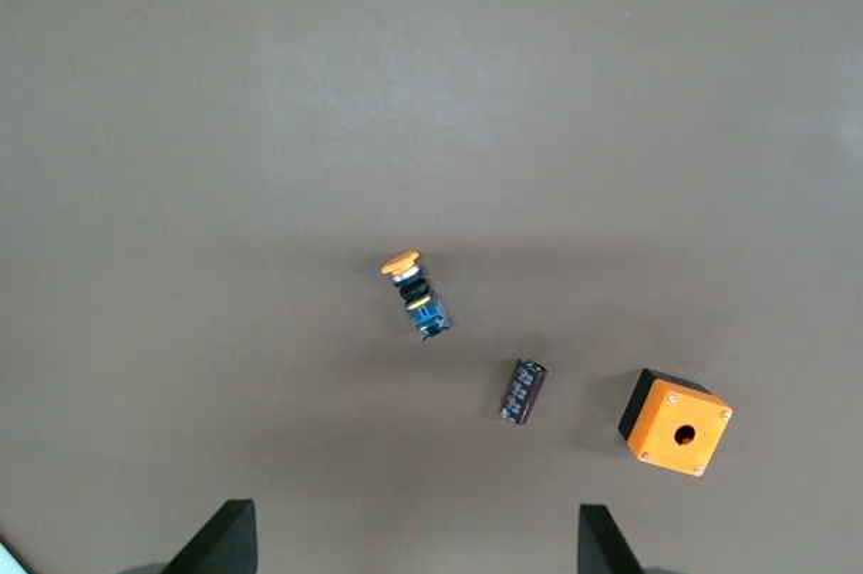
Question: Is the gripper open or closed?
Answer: Open

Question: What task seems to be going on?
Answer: Picking up electrical parts

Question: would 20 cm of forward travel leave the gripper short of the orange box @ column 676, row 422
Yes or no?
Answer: Yes.

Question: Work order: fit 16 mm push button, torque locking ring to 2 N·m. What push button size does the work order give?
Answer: 16 mm

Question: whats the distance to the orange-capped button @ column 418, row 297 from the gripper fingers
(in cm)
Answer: 36.1 cm.

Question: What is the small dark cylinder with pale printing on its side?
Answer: A capacitor

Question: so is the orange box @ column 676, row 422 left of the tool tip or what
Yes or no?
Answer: No.

